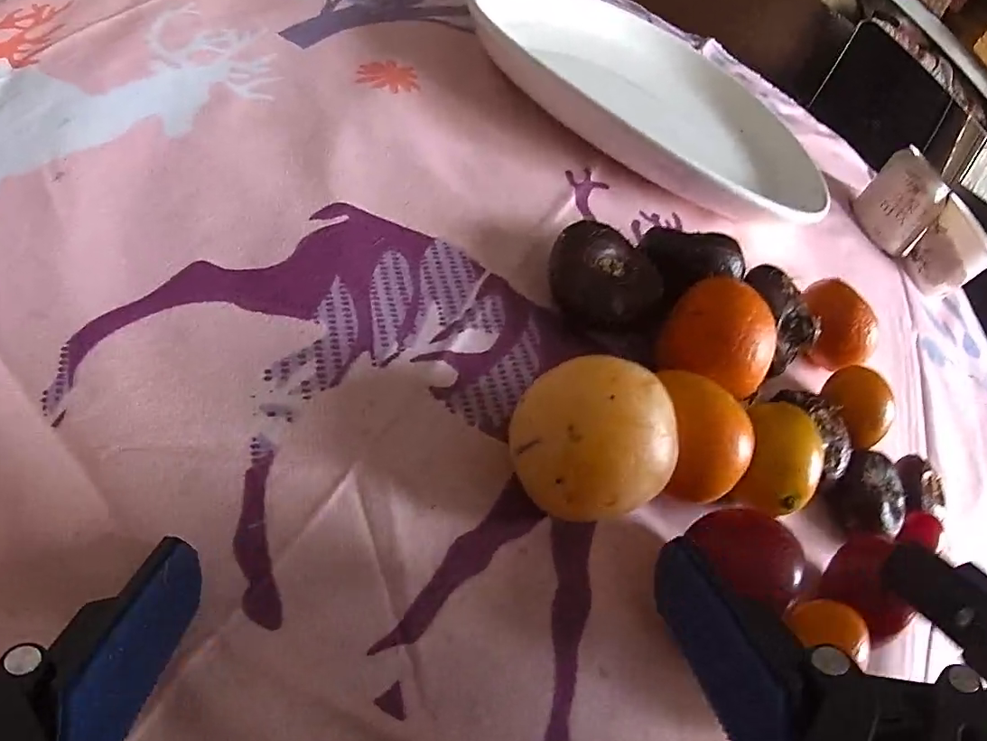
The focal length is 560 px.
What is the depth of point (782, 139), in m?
0.31
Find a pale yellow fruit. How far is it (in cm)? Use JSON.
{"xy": [593, 439], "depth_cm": 12.0}
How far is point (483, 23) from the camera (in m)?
0.23
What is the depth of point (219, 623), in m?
0.11
